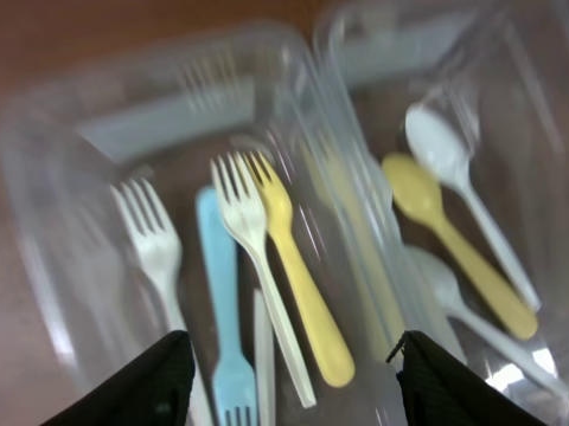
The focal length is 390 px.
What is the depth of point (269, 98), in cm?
25.3
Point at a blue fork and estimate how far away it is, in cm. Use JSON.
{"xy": [235, 397], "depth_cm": 23.9}
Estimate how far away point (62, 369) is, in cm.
22.6
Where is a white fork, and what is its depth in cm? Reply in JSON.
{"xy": [153, 236], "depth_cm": 24.1}
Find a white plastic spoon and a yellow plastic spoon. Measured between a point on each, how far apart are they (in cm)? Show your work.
White plastic spoon: pixel (438, 273), depth ≈ 26.5 cm
Yellow plastic spoon: pixel (414, 184), depth ≈ 25.8 cm
Offset in the image plane ≈ 6.4 cm
Depth offset = 26.5 - 25.8 = 0.7 cm
Straight-line distance = √(offset in the image plane² + depth offset²) = √(6.4² + 0.7²) = 6.4 cm
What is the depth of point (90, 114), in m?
0.242
